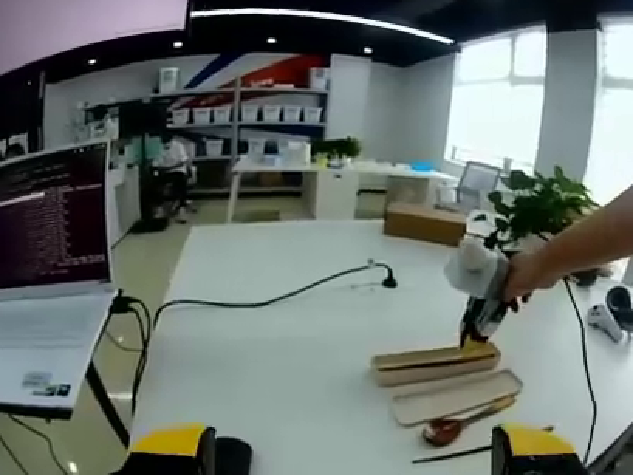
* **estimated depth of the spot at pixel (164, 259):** 3.27 metres
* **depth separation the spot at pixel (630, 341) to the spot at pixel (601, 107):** 1.49 metres
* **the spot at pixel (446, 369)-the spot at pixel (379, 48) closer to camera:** The spot at pixel (446, 369)
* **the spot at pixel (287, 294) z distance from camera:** 0.72 metres
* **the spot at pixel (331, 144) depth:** 3.82 metres
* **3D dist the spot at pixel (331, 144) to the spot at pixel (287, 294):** 3.34 metres
